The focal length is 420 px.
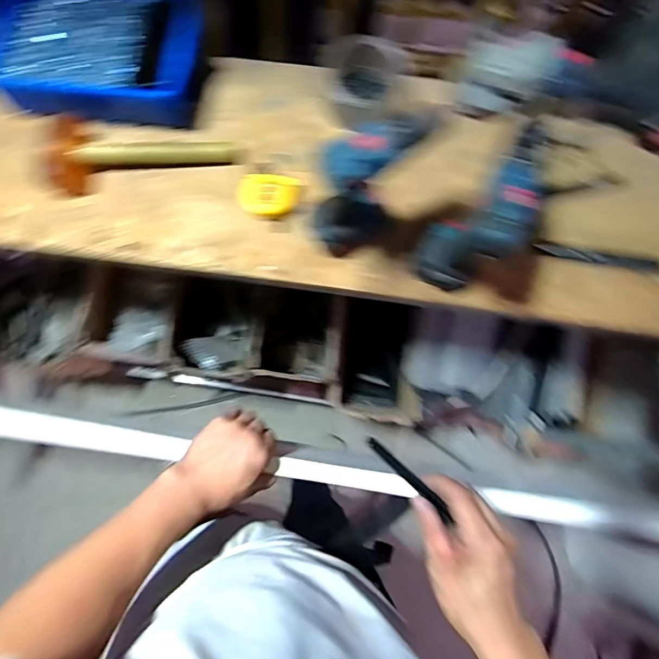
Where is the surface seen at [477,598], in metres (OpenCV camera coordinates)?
(0.121, 0.225, 0.419)

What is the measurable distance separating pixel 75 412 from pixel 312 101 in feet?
4.193

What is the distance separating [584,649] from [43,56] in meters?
1.977

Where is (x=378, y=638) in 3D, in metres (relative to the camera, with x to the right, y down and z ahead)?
(0.033, 0.238, 0.377)

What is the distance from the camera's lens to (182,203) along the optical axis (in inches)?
23.08

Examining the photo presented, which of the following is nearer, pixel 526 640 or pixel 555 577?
pixel 526 640

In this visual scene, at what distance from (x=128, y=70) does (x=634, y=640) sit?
1.802 meters

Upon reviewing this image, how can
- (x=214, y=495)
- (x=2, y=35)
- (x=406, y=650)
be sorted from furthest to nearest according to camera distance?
(x=2, y=35), (x=214, y=495), (x=406, y=650)

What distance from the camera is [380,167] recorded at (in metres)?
0.421

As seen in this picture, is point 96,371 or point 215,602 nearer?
point 215,602

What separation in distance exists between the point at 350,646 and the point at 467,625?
132 millimetres

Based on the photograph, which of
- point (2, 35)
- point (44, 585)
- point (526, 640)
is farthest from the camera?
point (2, 35)

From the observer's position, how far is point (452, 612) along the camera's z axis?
432 millimetres

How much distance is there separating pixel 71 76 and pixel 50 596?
2.120 ft

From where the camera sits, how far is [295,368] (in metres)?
1.288

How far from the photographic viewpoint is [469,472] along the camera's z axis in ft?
4.995

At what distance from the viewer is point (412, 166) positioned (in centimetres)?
66.6

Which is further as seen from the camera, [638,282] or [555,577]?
[555,577]

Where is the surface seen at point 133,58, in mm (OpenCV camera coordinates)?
(-300, -415, 560)

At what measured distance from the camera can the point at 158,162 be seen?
590mm

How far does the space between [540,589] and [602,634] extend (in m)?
0.156

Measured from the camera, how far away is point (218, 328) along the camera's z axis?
3.809ft

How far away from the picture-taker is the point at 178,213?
1.920 feet
